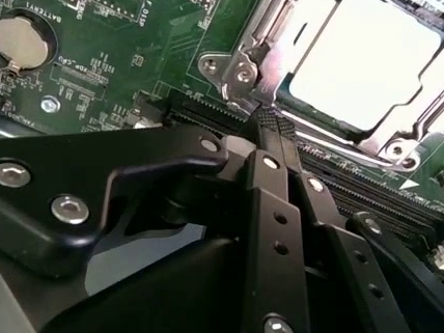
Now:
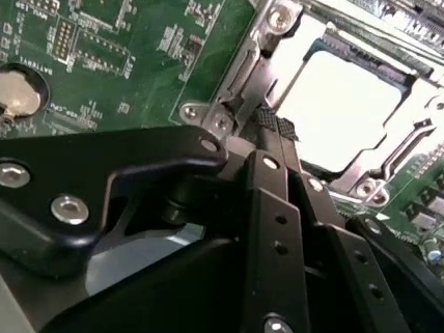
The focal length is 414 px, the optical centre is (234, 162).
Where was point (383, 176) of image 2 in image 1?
[415, 136]
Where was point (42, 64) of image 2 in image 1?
[49, 11]
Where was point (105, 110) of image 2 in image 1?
[117, 63]
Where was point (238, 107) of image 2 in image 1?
[263, 56]
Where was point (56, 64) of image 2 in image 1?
[65, 10]
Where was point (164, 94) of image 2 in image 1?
[182, 45]
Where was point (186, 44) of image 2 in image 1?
out of view
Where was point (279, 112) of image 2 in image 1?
[307, 61]
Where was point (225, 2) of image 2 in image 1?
out of view
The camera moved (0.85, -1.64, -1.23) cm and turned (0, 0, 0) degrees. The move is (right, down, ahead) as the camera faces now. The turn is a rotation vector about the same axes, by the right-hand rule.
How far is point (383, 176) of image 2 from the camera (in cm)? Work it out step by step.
Same point in image 1: (415, 136)
Lens distortion: small
Without the rotation = (415, 136) rotated by (0, 0, 0) degrees = (415, 136)
Parallax in y = 136 - 176 = -40 px
Pixels from centre = 136 - 162 = -26 px
Depth = (focal length · move down - pixels from centre · move ahead) / parallax = (414 · (-1.64) - (-26) · (-1.23)) / (-40) = (-678.96 - 31.98) / (-40) = -710.94 / (-40) = 17.8 cm
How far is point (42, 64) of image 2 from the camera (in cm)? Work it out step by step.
Same point in image 1: (49, 11)
Lens distortion: small
Without the rotation = (49, 11) rotated by (0, 0, 0) degrees = (49, 11)
Parallax in y = 11 - 64 = -53 px
Pixels from centre = 11 - 162 = -151 px
Depth = (focal length · move down - pixels from centre · move ahead) / parallax = (414 · (-1.64) - (-151) · (-1.23)) / (-53) = (-678.96 - 185.73) / (-53) = -864.69 / (-53) = 16.3 cm
